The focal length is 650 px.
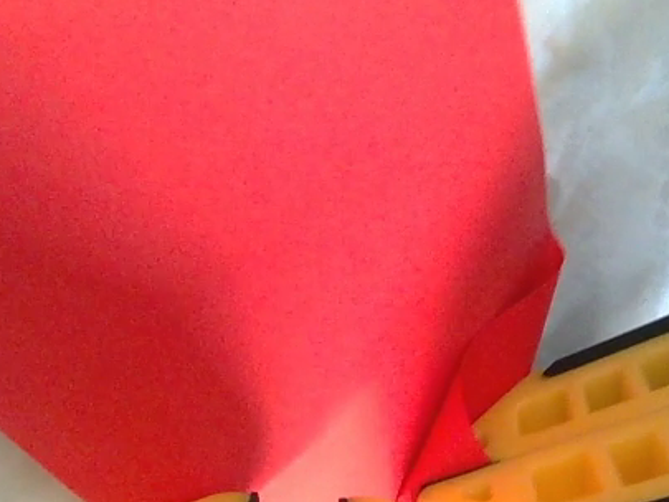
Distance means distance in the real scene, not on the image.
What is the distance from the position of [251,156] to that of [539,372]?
82 millimetres

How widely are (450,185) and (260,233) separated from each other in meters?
0.039

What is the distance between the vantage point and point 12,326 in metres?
0.075

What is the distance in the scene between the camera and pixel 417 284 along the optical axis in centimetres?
11.7

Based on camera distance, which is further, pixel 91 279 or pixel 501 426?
pixel 501 426

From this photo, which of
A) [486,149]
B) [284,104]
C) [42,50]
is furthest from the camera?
[486,149]

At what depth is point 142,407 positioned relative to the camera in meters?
0.088

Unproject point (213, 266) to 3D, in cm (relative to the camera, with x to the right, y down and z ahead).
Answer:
(-1.7, 0.2, 9.1)

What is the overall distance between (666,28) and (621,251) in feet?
0.166

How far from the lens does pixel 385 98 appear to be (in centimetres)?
10.3

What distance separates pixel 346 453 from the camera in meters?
0.116

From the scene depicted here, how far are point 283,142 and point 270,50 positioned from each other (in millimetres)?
13

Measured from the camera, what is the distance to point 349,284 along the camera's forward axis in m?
0.107

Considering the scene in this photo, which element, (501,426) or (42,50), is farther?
(501,426)

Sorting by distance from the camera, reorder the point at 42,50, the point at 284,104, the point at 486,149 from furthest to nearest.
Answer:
the point at 486,149
the point at 284,104
the point at 42,50

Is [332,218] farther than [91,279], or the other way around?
[332,218]

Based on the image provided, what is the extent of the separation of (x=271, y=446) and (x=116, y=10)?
0.225 feet

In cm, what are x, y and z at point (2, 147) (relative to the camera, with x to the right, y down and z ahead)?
(-3.7, -1.1, 7.0)

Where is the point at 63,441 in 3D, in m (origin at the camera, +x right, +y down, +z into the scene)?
(-0.036, 0.025, 0.082)

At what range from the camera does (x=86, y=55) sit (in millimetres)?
73

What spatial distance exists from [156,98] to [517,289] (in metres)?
0.086

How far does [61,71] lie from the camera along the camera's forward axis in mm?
72

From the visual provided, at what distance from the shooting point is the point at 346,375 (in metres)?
0.112
